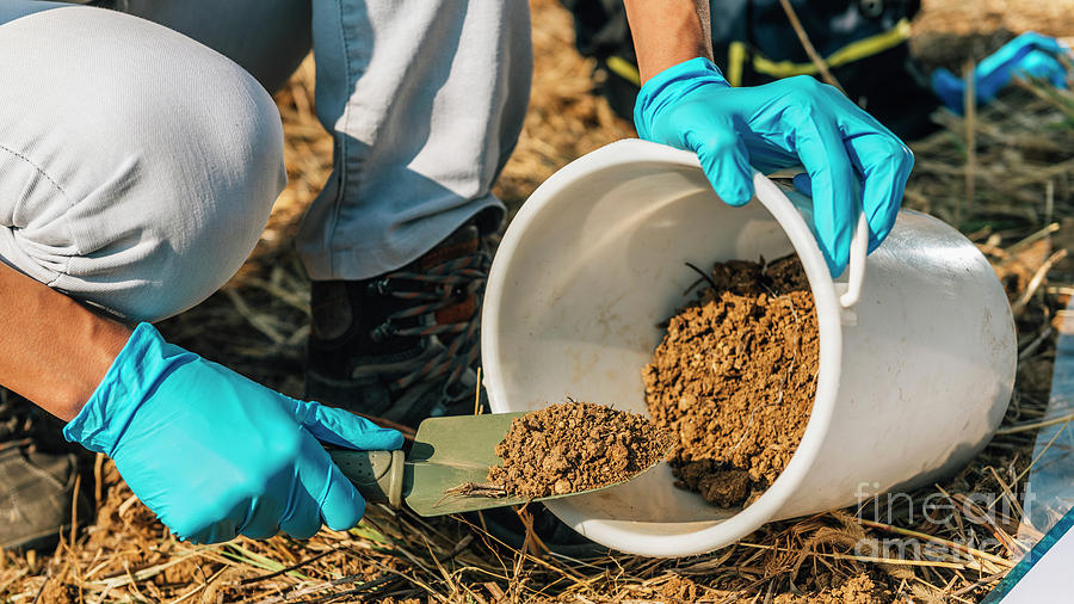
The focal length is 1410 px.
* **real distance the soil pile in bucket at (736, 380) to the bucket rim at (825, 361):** 15.2 centimetres
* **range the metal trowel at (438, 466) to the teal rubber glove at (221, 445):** 13.9 centimetres
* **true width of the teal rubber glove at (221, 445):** 9.9 centimetres
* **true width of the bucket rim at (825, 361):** 23.5 centimetres
